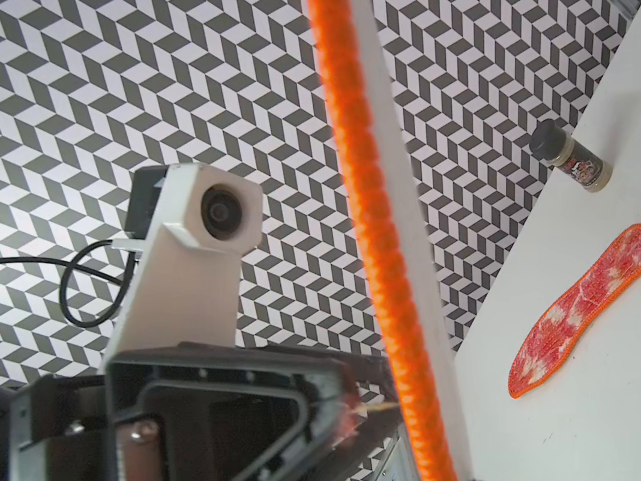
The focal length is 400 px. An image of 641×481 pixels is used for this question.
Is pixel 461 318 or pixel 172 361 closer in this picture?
pixel 172 361

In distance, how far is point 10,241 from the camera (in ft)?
1.906

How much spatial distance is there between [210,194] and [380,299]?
149 millimetres

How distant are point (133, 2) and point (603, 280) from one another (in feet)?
1.908

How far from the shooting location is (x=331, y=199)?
592 millimetres

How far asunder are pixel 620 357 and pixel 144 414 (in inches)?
14.72

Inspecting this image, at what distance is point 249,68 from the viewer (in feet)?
1.801

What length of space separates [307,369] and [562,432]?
36.1cm

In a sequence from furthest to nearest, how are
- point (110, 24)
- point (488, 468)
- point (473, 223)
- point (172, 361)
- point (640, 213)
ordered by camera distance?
1. point (473, 223)
2. point (110, 24)
3. point (488, 468)
4. point (640, 213)
5. point (172, 361)

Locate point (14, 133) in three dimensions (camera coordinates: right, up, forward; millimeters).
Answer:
(-314, 104, 551)

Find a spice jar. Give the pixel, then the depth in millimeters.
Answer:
(575,160), 406 millimeters

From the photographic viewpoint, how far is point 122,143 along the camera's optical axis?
0.565 metres

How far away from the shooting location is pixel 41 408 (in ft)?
0.514

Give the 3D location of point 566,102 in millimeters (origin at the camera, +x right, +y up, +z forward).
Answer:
(381, 203, 566)

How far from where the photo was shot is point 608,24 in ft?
1.762

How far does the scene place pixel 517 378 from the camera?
1.394ft

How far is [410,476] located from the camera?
0.589 m

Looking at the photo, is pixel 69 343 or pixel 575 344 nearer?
pixel 575 344
